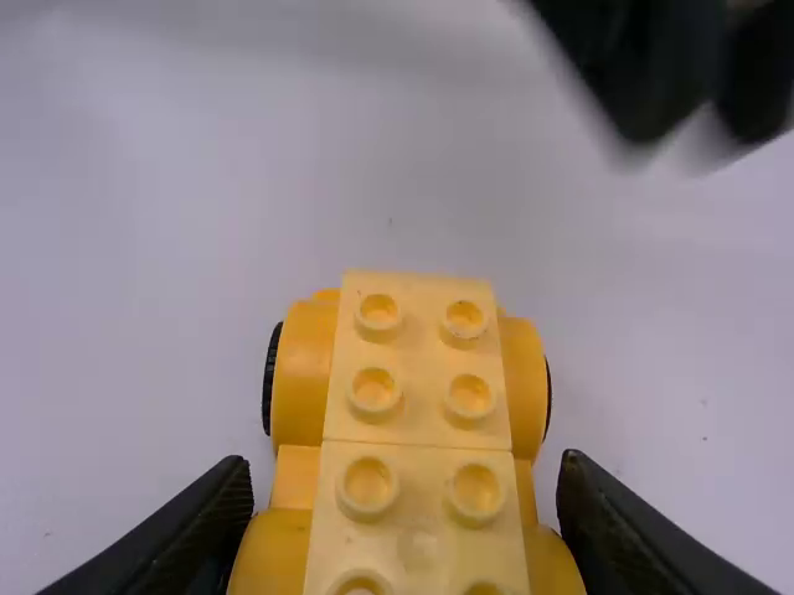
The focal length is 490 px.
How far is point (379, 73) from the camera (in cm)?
23.5
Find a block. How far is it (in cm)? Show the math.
Pixel: (412, 520)
Edges: (313, 518), (520, 518)
Size in pixels = 520 - 313 = 207 px
Actual size ≈ 3.1 cm
Depth = focal length · actual size / size in pixels = 490 · 3.1 / 207 = 7.3 cm
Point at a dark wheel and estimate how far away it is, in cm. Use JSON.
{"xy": [266, 420], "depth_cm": 10.7}
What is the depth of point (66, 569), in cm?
9.7
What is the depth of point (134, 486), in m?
0.108
